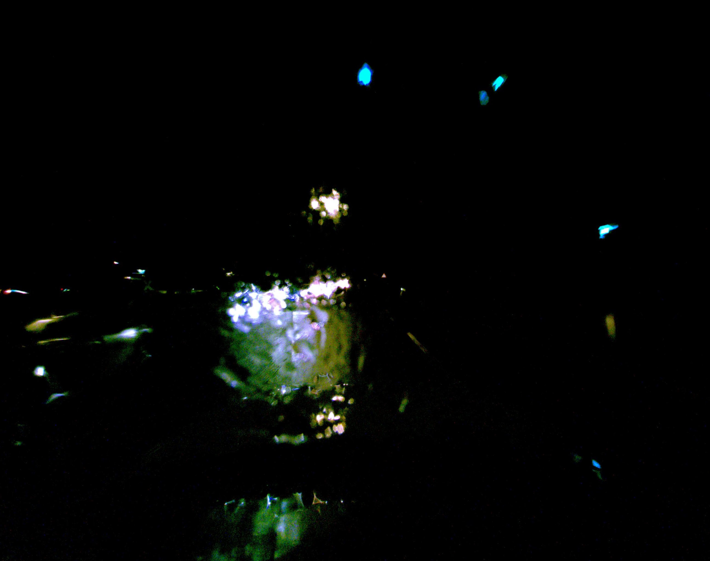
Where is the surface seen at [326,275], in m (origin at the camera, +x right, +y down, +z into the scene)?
(-3.17, -0.28, 25.48)

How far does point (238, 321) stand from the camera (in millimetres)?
11497

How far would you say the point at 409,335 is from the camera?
25.9 feet

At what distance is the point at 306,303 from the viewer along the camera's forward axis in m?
19.5

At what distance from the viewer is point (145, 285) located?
16.5 metres

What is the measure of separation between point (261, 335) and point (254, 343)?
0.96 meters

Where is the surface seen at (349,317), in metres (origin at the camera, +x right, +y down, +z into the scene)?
(-0.46, 1.73, 11.96)

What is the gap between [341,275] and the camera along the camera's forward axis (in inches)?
1004

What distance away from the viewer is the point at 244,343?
23.5 feet

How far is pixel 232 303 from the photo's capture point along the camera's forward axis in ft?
75.5

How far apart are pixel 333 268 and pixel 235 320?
1417cm

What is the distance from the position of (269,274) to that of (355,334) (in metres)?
11.0

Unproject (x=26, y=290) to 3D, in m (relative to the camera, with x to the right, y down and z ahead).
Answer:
(-41.79, 1.44, 33.27)

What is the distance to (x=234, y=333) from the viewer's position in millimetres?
8664

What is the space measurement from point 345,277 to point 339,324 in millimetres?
15768

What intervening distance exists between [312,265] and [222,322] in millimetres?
14122

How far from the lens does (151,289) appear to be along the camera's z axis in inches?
655
